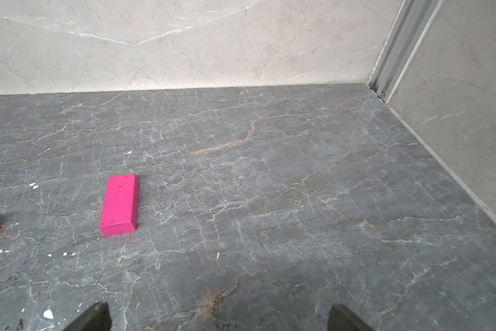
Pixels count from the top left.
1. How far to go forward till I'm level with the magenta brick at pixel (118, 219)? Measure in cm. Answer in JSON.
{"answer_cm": 10.8}
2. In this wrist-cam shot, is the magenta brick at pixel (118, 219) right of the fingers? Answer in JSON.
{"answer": false}
